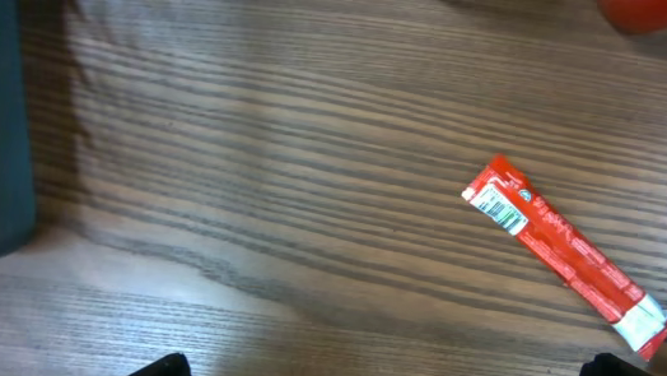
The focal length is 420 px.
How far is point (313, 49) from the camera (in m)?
0.240
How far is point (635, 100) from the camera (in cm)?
24.0
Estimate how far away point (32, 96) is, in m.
0.245
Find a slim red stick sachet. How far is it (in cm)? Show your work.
Location: (499, 193)
Opposite edges: (480, 174), (665, 338)
Apparent size = √((665 − 480)² + (338 − 174)²) = 247 px
True size ≈ 14.9 cm
Distance from the camera = focal length × true size / apparent size = 420 × 14.9 / 247 = 25.3 cm
